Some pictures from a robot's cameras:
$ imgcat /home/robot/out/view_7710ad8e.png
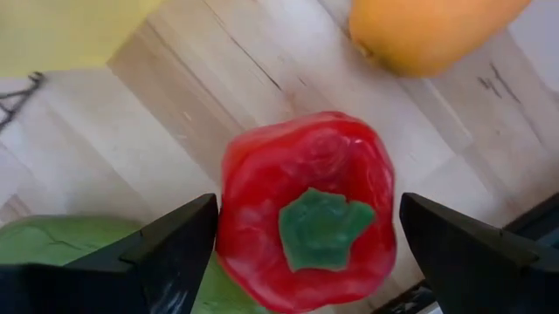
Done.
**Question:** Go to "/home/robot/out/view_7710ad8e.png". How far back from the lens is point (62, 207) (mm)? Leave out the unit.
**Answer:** 181

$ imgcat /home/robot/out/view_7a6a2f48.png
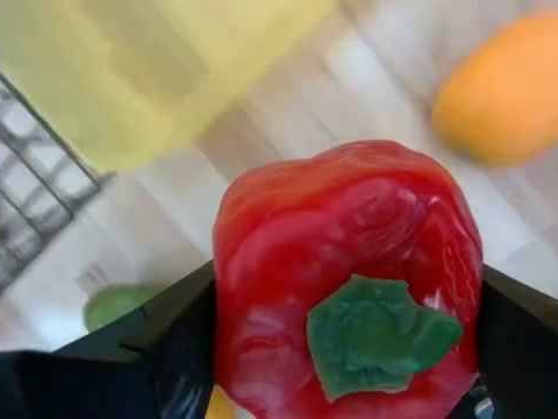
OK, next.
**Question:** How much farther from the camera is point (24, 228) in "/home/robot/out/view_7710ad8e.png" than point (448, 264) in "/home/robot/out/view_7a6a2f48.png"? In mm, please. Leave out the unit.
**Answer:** 80

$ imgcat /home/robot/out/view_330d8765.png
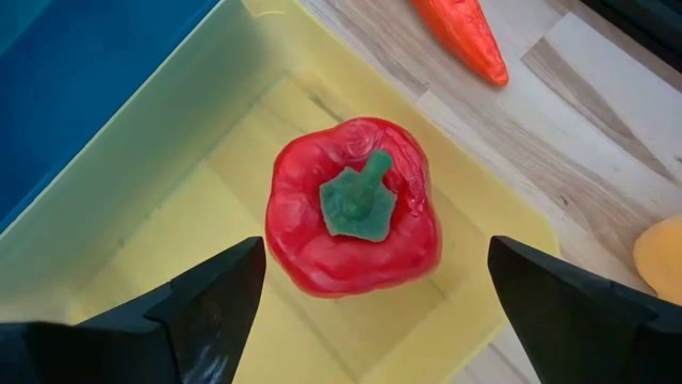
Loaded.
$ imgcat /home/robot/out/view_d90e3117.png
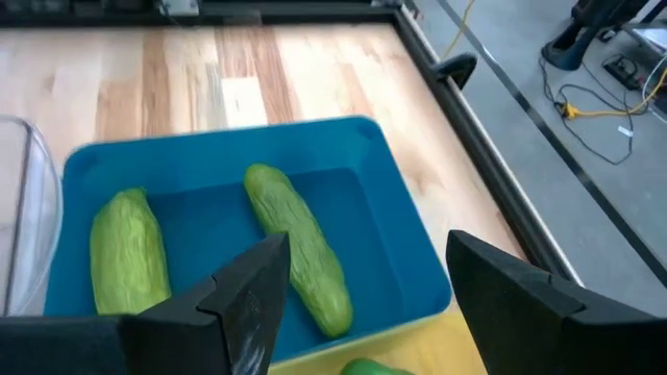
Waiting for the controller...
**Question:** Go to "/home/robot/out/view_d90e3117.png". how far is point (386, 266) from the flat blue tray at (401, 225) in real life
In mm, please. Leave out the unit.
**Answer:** 45

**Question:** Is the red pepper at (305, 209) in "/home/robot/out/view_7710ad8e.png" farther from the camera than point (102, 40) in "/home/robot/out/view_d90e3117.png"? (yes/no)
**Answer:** No

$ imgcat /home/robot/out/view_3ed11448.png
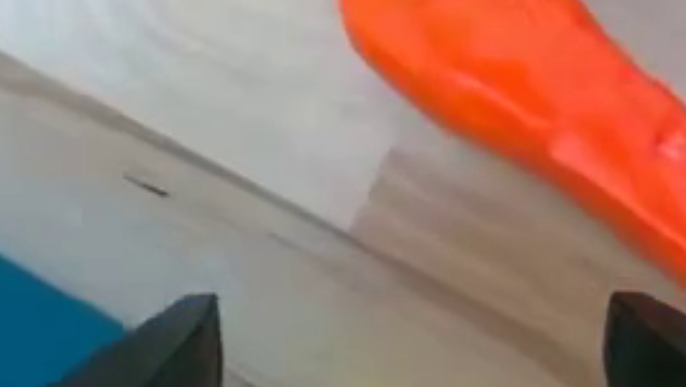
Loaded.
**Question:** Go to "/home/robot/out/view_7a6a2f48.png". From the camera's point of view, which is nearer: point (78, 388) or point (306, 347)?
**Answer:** point (78, 388)

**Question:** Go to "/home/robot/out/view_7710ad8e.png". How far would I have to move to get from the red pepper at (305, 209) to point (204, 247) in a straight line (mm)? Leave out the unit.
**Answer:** 35

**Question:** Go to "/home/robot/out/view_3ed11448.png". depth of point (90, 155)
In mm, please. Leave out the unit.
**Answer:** 210

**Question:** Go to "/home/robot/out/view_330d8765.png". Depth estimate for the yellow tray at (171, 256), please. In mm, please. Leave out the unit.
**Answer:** 223

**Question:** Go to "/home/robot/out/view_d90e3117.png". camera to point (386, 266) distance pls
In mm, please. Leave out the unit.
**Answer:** 314

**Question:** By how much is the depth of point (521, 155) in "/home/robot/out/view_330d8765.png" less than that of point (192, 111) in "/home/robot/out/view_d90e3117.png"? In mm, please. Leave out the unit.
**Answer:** 182

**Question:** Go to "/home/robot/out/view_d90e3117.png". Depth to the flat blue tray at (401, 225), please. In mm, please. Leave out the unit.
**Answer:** 295

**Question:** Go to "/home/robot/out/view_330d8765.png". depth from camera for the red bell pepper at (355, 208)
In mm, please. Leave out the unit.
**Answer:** 124

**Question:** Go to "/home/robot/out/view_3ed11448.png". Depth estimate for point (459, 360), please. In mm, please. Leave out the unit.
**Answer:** 192

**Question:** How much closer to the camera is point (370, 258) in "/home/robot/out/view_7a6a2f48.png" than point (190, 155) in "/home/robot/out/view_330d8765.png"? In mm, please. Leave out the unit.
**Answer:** 146

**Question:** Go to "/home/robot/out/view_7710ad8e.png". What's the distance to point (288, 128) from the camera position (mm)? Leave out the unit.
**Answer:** 97

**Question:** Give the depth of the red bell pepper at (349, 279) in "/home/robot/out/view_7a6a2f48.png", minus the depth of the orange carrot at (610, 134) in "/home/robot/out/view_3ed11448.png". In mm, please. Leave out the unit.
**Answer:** -81

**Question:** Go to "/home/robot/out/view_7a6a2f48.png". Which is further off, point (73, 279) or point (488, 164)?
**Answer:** point (73, 279)

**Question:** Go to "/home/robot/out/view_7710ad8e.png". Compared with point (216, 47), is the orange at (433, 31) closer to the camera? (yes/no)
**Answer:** Yes

